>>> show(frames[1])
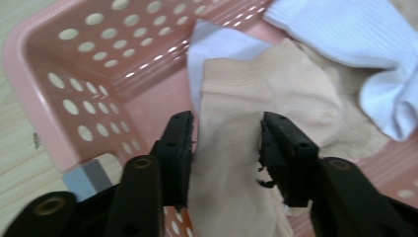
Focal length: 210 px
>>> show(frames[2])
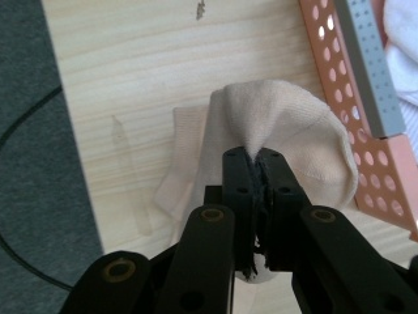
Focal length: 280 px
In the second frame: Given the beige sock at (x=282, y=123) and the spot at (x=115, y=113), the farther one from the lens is the spot at (x=115, y=113).
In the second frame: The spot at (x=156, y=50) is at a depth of 214 millimetres.
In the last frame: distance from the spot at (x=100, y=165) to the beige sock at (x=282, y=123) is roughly 142 millimetres
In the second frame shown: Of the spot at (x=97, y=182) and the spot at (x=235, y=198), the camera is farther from the spot at (x=97, y=182).
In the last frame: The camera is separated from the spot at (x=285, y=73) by 214 millimetres.
